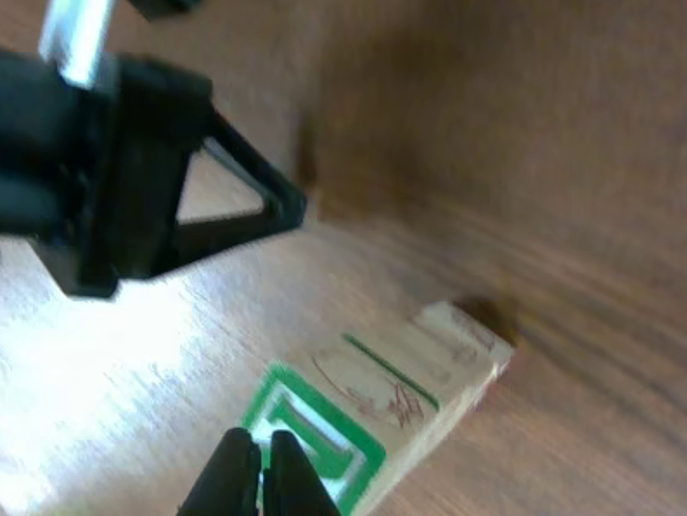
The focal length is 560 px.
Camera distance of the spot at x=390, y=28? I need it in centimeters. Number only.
23.1
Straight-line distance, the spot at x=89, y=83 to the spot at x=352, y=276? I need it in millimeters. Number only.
129
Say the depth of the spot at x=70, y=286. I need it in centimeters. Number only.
14.0
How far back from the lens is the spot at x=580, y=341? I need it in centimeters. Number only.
20.4
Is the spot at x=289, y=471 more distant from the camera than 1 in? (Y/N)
Y
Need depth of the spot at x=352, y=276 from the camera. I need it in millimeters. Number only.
239
